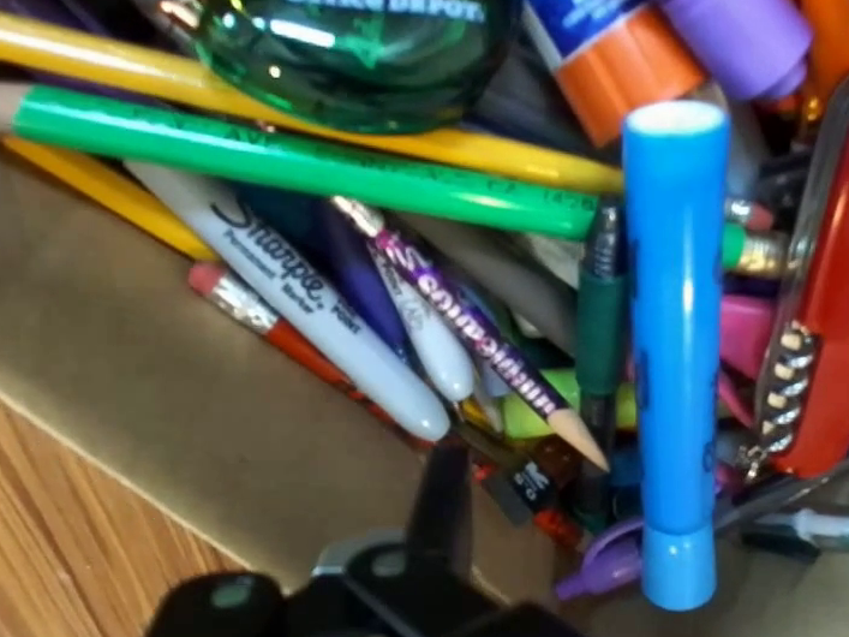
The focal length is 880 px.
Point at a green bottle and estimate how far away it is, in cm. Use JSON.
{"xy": [358, 33], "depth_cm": 13.8}
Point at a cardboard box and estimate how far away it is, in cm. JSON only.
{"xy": [132, 338], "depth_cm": 16.0}
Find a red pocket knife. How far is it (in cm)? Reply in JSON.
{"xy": [847, 303], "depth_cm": 17.5}
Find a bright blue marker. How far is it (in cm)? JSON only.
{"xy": [677, 338], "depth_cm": 16.7}
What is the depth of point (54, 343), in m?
0.146
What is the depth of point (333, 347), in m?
0.188
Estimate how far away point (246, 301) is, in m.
0.182
